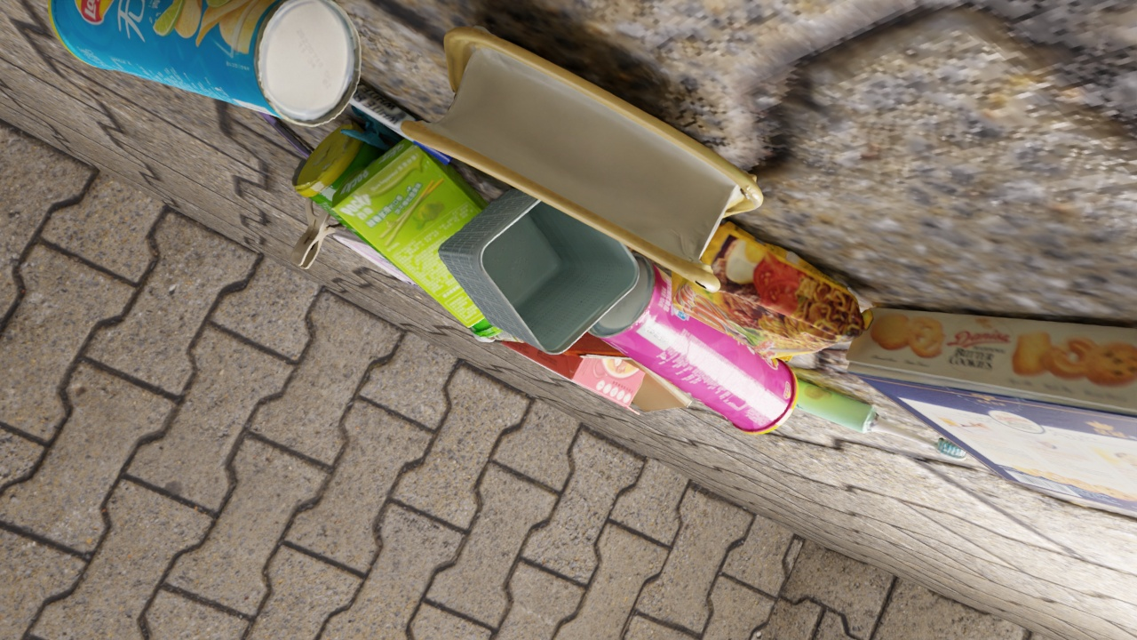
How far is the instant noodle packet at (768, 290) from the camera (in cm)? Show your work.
Edges: (704, 250), (857, 336)
True size across the line of sight ≈ 11.2 cm
Size in pixels = √((857 − 704)² + (336 − 250)²) = 176 px
Focal length ≈ 820 px
Distance = focal length × true size / size in pixels = 820 × 11.2 / 176 = 52.2 cm
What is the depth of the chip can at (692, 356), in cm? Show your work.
Edges: (621, 300), (792, 410)
True size across the line of sight ≈ 16.2 cm
Size in pixels = √((792 − 621)² + (410 − 300)²) = 203 px
Distance = focal length × true size / size in pixels = 820 × 16.2 / 203 = 65.4 cm
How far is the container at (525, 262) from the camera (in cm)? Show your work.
Edges: (486, 207), (595, 324)
True size across the line of sight ≈ 11.2 cm
Size in pixels = √((595 − 486)² + (324 − 207)²) = 160 px
Distance = focal length × true size / size in pixels = 820 × 11.2 / 160 = 57.4 cm
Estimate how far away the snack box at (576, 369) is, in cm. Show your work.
Edges: (502, 341), (632, 403)
True size across the line of sight ≈ 15.1 cm
Size in pixels = √((632 − 502)² + (403 − 341)²) = 144 px
Distance = focal length × true size / size in pixels = 820 × 15.1 / 144 = 86.0 cm
